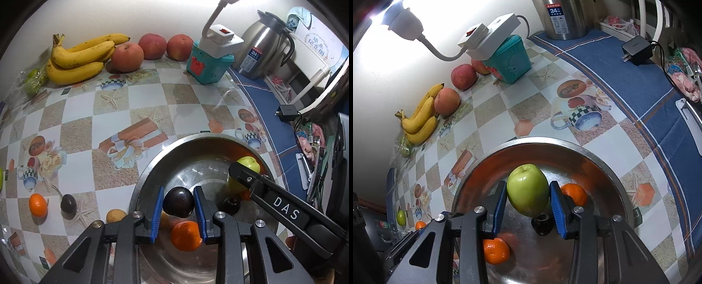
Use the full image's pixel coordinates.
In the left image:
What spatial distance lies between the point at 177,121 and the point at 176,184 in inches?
4.05

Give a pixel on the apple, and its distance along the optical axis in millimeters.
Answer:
[250, 163], 142 millimeters

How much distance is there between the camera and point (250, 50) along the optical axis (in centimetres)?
27.6

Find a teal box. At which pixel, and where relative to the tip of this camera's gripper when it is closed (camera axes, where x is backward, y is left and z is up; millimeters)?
(207,65), offset (-99, -64, 218)

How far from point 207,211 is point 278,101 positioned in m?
0.526

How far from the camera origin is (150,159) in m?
0.189

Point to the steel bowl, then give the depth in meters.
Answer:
[152,168], 0.152 meters

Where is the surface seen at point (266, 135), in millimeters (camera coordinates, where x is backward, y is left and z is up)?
(-271, -218, 44)

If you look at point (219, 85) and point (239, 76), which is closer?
point (219, 85)

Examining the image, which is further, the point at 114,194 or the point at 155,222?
the point at 114,194

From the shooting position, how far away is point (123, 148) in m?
0.185

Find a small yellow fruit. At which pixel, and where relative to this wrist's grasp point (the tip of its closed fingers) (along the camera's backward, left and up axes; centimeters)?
(115, 214), offset (-0.2, 7.1, -3.6)

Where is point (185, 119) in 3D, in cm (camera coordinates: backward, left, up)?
(-22.5, -1.5, 5.9)

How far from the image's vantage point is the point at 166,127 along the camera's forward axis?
21.2 cm

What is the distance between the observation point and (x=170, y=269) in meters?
0.126

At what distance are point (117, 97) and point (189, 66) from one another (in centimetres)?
18.3

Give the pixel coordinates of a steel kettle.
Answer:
[261, 52]

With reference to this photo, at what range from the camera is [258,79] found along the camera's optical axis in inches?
15.28

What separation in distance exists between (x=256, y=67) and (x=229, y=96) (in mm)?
209

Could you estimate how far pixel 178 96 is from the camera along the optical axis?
242 millimetres

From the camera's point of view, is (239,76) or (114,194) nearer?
(114,194)

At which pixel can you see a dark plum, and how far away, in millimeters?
(178, 205), 105 millimeters

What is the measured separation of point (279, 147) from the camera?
27.0 cm
